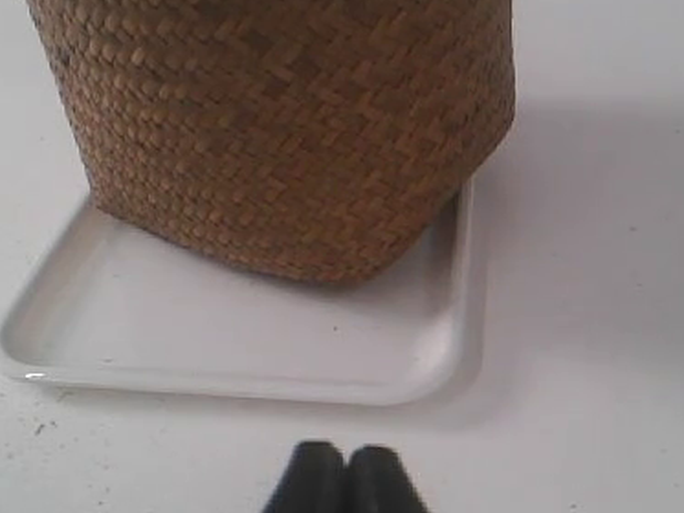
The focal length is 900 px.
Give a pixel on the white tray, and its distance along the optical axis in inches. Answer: <219, 328>, 15.1 in
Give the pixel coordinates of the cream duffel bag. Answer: The camera can't see the cream duffel bag from here.
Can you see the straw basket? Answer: Yes.
